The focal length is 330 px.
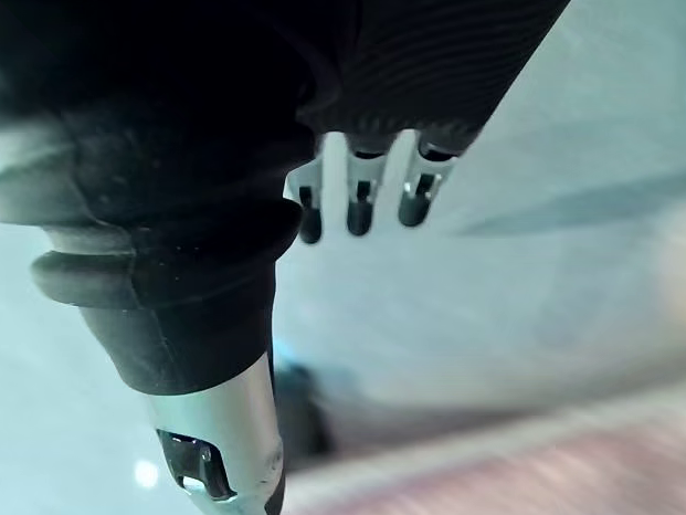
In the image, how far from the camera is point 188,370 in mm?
63

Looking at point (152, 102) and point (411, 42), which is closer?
point (152, 102)

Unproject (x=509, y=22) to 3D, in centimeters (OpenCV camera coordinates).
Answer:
(3.3, -4.7, 6.9)

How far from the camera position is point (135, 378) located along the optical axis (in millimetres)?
64

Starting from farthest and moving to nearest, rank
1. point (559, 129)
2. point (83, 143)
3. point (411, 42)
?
point (559, 129)
point (411, 42)
point (83, 143)

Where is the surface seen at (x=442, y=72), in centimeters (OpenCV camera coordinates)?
(2.3, -4.3, 8.0)

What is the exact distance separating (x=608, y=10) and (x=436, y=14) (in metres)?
0.183

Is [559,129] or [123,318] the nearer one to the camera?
[123,318]

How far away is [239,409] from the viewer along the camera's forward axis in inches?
2.86

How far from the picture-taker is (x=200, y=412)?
68 millimetres

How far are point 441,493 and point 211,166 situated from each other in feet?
0.759

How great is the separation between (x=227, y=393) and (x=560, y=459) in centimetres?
21.6

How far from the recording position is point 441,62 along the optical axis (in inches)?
3.00

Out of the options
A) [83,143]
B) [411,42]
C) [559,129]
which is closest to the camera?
[83,143]

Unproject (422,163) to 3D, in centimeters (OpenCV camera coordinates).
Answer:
(3.1, -3.7, 13.4)

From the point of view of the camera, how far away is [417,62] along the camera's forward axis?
0.075m

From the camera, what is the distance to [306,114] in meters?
0.066

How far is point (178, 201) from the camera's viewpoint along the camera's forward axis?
49mm

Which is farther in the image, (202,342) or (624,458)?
(624,458)

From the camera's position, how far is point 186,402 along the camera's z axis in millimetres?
67

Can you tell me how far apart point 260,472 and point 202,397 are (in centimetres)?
3.1

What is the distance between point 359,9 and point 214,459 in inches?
3.73

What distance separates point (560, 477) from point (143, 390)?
235mm
